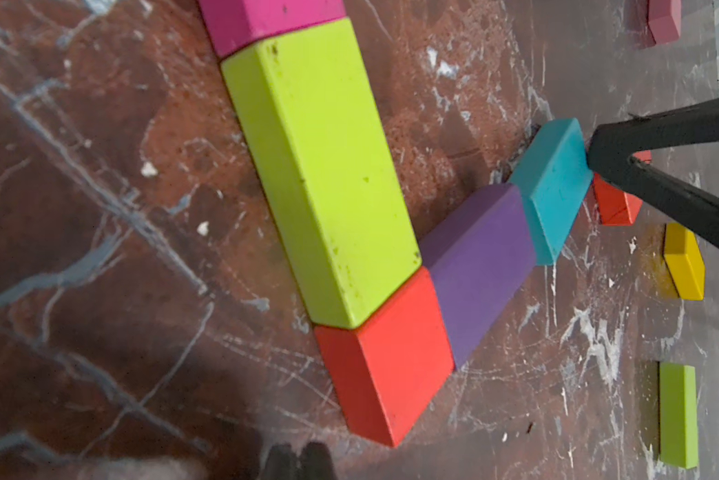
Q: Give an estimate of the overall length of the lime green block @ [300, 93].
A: 5.9 centimetres.
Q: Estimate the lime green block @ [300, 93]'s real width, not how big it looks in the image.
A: 3.1 centimetres.
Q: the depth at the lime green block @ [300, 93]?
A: 9.4 centimetres.
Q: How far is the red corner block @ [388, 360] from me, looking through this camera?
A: 10.7 centimetres.
